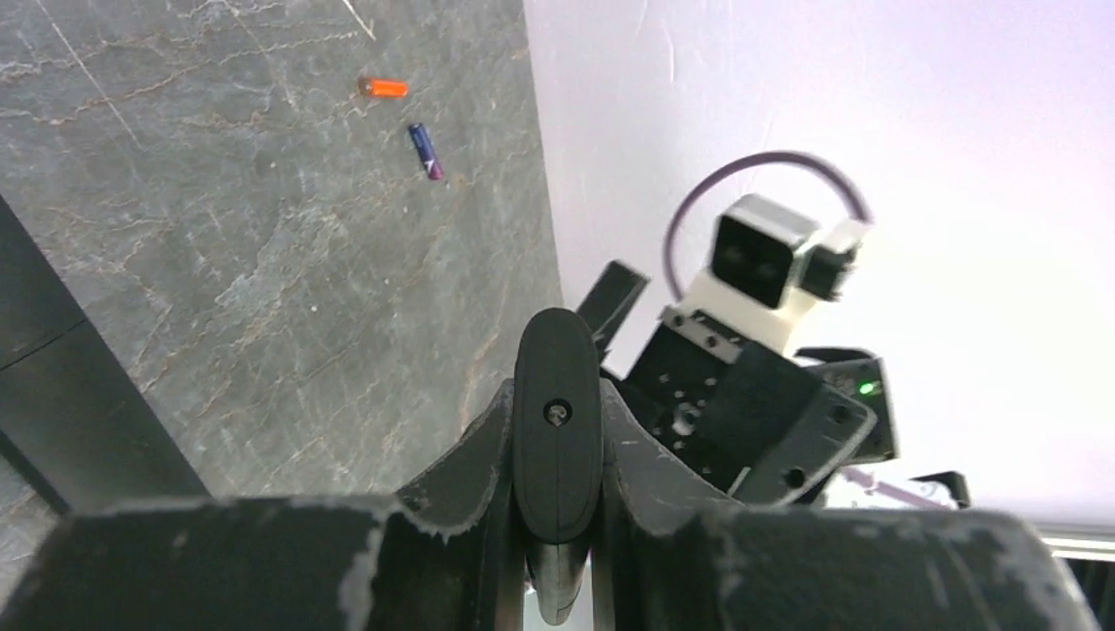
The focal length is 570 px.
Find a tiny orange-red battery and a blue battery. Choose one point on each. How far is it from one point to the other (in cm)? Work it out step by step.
Tiny orange-red battery: pixel (384, 88), depth ≈ 36.3 cm
Blue battery: pixel (420, 137), depth ≈ 40.7 cm
Offset across the image ≈ 2.1 cm
Depth offset = 40.7 - 36.3 = 4.4 cm
Straight-line distance = √(offset across the image² + depth offset²) = √(2.1² + 4.4²) = 4.9 cm
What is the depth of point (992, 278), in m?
0.67
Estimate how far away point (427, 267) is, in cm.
42.5
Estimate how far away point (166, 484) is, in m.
0.21
